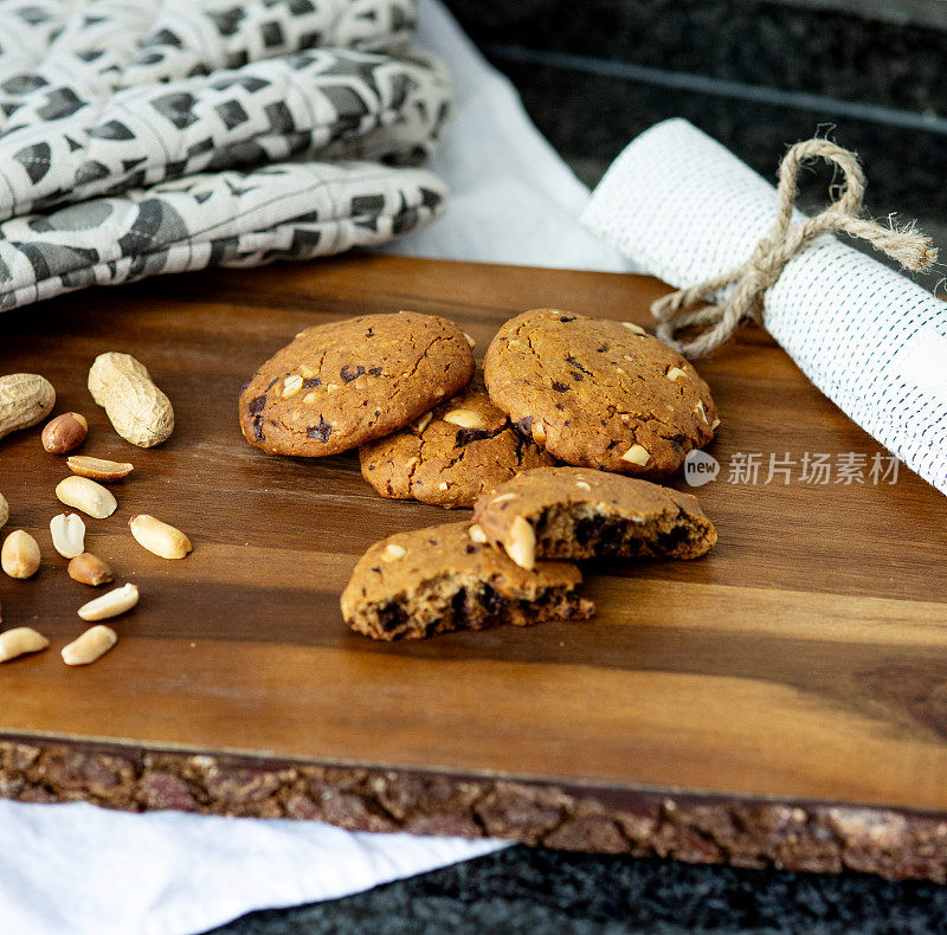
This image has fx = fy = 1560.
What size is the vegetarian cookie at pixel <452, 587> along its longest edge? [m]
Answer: I'd say 0.067 m.
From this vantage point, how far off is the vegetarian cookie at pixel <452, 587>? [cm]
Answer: Close to 41.7 cm.
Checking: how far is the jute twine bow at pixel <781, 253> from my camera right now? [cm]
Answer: Estimated at 52.7 cm.
